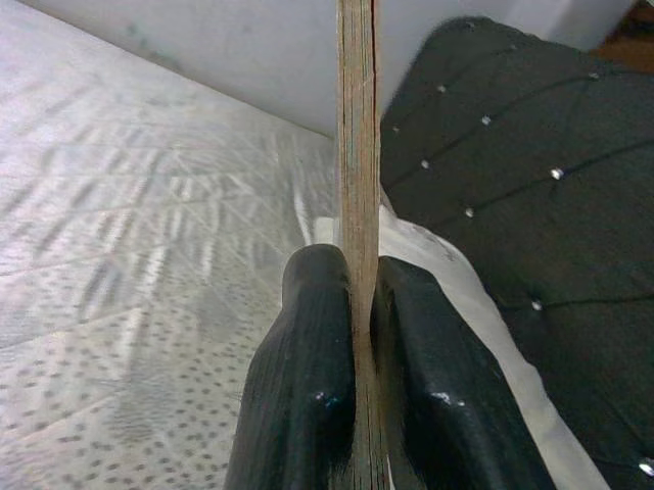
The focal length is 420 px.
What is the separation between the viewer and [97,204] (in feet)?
2.130

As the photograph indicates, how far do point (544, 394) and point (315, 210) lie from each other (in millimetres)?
609

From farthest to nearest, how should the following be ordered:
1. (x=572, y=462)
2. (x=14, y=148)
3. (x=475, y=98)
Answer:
(x=475, y=98) > (x=14, y=148) > (x=572, y=462)

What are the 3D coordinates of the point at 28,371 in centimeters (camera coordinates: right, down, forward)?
(-30.6, 12.8, 41.5)

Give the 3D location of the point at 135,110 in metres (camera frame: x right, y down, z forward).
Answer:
(-0.454, -0.308, 0.951)

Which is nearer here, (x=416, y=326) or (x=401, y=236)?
(x=416, y=326)

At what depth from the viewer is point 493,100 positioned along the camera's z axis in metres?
0.960

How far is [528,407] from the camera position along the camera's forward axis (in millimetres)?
495

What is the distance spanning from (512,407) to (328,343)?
2.9cm

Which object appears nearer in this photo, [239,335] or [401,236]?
[239,335]

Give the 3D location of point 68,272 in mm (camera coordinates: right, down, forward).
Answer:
(-338, 36, 529)

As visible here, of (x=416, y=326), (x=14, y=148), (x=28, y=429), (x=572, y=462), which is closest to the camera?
(x=416, y=326)

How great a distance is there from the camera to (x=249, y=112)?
128.2 centimetres

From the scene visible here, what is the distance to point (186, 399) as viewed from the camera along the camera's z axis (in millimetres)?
468

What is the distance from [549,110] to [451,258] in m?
0.371

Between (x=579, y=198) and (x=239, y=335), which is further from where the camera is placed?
(x=579, y=198)

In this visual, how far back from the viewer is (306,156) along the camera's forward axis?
121.6cm

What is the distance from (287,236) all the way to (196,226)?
188mm

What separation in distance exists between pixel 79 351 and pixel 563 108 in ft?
2.896

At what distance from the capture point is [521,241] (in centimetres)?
78.4

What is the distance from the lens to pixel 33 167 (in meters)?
0.649

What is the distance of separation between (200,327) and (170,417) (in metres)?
0.136

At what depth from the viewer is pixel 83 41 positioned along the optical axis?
3.692 ft
